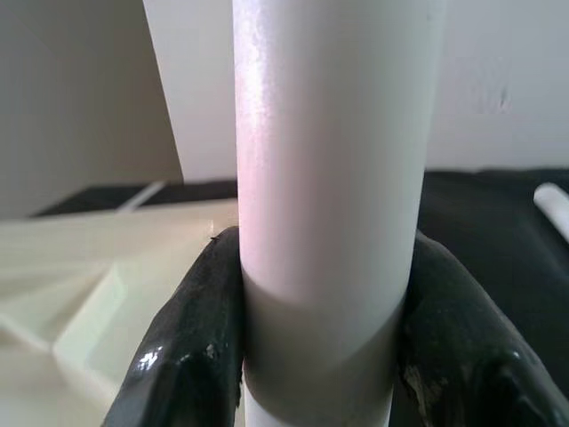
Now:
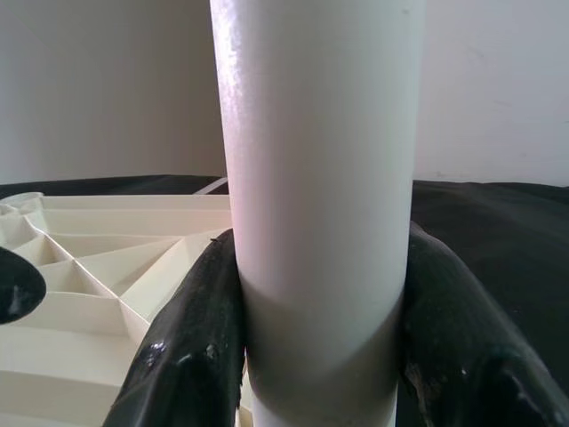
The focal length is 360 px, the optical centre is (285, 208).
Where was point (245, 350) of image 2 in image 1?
on the gripper
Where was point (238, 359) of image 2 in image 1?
on the gripper
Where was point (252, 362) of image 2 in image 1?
on the gripper
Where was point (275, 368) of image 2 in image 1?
on the gripper
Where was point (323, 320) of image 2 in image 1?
moved
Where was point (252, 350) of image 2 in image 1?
on the gripper
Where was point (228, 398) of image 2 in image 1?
on the gripper
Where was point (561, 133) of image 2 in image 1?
[475, 138]
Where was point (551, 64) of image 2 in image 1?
[462, 76]
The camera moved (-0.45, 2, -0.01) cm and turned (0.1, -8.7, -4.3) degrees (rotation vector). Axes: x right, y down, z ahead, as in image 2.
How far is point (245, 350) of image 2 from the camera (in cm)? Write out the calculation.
Same point in image 1: it moves with the camera, so can't triangulate
Depth by eye ≈ 7.6 cm
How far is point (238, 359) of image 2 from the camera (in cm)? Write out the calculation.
Same point in image 1: it moves with the camera, so can't triangulate
Depth by eye ≈ 6.7 cm
